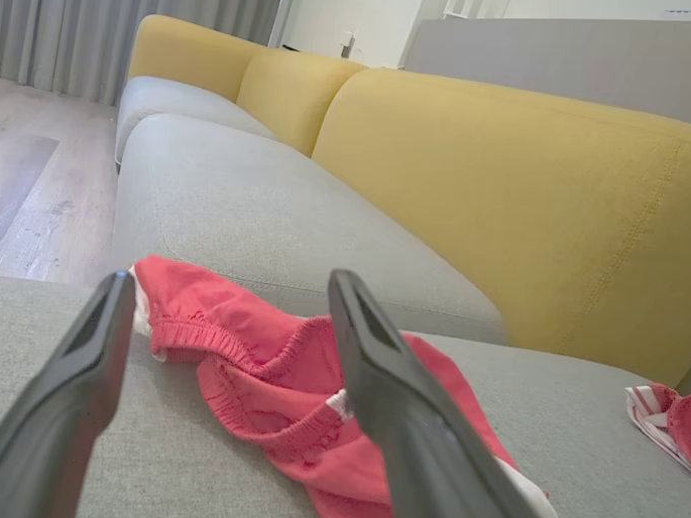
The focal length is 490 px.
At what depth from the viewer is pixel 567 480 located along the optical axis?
35.8 cm

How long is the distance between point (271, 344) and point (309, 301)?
1.171 feet

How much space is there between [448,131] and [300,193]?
0.38 meters

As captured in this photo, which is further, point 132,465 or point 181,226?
point 181,226

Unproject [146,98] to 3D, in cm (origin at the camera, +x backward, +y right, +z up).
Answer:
(-172.2, -73.0, 60.5)

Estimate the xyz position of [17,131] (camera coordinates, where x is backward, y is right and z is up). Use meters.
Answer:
(-1.898, -1.423, 0.566)

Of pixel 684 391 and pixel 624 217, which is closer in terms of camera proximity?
pixel 624 217

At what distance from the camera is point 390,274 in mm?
740

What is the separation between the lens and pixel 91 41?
297.9 centimetres

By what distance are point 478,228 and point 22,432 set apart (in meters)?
0.96

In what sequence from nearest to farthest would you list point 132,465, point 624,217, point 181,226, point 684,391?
point 132,465 < point 181,226 < point 624,217 < point 684,391

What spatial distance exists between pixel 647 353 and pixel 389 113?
77.7cm

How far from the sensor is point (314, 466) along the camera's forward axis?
24.1 centimetres

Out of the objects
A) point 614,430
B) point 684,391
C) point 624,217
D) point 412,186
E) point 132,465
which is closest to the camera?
point 132,465

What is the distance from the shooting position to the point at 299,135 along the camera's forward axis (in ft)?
5.83

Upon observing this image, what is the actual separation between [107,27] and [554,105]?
3.07 m

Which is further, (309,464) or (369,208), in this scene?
(369,208)

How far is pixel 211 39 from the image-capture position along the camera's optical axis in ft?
8.34

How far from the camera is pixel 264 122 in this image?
213.4cm

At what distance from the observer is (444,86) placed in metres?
1.24

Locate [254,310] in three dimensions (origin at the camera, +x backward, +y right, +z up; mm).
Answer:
(-276, -51, -30)

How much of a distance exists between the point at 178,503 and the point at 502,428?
25.3 cm

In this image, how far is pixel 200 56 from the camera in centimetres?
253.8
